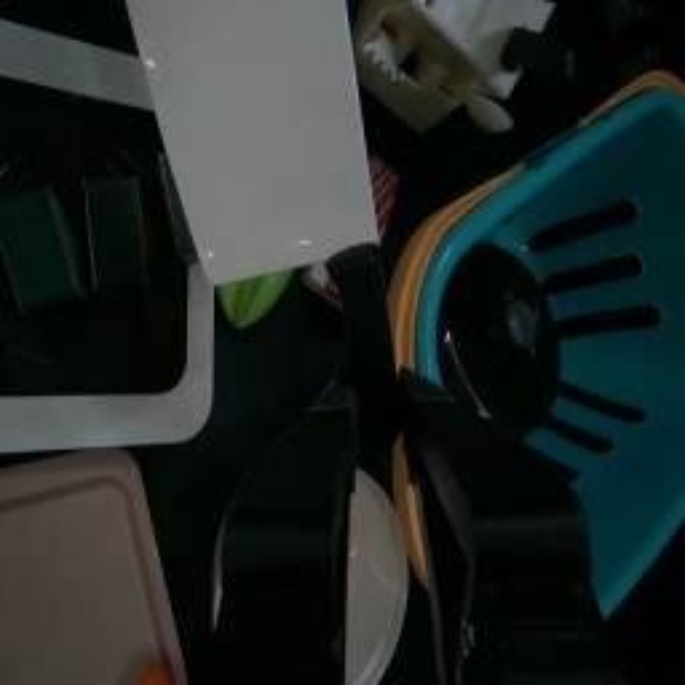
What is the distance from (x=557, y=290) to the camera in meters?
0.399

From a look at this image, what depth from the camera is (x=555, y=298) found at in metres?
0.400

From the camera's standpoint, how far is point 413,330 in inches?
7.63

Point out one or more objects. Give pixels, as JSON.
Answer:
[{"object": "cleaver", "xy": [255, 135]}]

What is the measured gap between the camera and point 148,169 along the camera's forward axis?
9.93 inches
